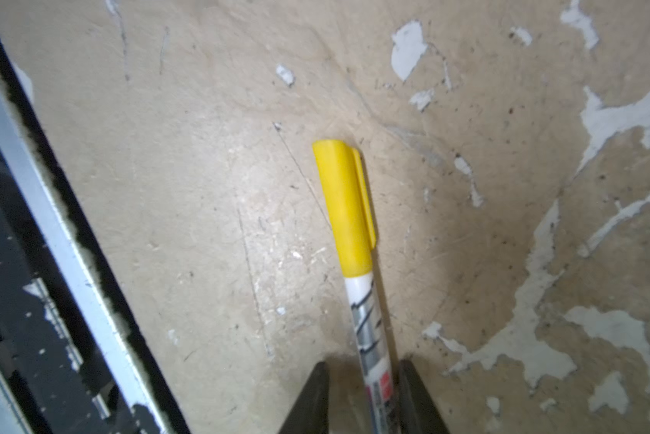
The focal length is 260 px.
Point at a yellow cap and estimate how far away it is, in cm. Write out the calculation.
Position in the image: (337, 158)
Opposite edges: (333, 140), (364, 273)
Span in the image = √((364 - 333)² + (273 - 140)²) = 137 px
Actual span ≈ 4.1 cm
Depth = focal length × actual span / span in the image = 260 × 4.1 / 137 = 7.8 cm
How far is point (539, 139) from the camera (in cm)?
9.1
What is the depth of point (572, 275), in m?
0.10
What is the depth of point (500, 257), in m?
0.10
